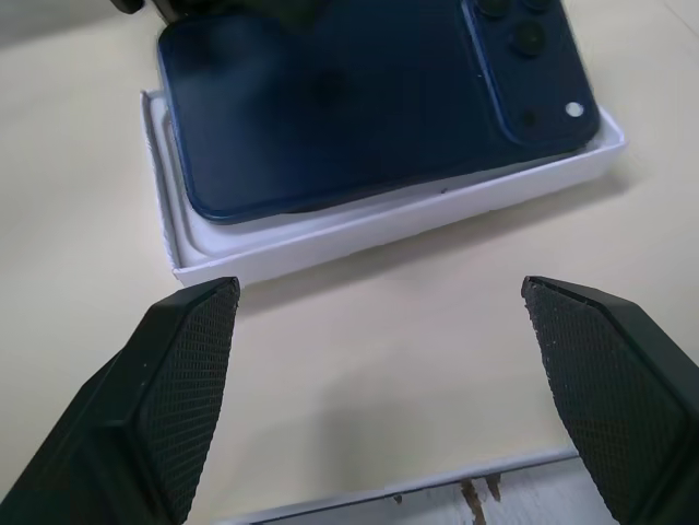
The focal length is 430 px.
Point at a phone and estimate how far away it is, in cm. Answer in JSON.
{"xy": [339, 101], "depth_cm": 15.3}
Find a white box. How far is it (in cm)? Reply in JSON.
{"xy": [273, 246], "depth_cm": 14.0}
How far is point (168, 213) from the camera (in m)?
0.150
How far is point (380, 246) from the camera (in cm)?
16.4
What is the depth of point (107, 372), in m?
0.063
